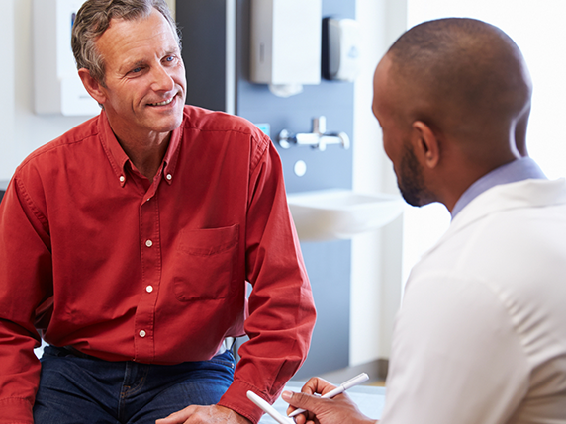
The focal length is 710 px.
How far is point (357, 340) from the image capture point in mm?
3220

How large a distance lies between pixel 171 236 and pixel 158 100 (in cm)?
27

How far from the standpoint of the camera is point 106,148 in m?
1.42

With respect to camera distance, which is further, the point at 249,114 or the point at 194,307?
the point at 249,114

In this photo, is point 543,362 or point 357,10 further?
point 357,10

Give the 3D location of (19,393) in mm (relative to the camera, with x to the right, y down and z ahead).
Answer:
(-474, 327, 1307)

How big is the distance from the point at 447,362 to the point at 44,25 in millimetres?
2128

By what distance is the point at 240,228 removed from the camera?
4.66 feet

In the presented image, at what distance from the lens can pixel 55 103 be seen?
2430 mm

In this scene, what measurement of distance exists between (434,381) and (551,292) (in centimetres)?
14

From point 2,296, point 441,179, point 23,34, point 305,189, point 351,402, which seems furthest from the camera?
point 305,189

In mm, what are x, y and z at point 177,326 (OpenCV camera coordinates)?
(-201, 219, 1375)

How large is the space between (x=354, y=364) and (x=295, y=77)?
134cm

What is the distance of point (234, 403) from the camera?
50.9 inches

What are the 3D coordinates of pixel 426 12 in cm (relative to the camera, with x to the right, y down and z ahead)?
(61, -84, 298)

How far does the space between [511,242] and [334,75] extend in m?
2.18

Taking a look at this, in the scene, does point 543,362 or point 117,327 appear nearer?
point 543,362

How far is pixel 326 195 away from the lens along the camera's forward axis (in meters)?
2.88

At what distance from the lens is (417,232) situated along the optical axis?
121 inches

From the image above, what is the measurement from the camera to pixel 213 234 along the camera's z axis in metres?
1.40

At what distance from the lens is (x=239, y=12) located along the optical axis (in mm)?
2621

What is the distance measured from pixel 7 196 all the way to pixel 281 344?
607 mm

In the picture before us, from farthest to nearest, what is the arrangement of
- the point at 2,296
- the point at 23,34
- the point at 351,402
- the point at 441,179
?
the point at 23,34
the point at 2,296
the point at 351,402
the point at 441,179
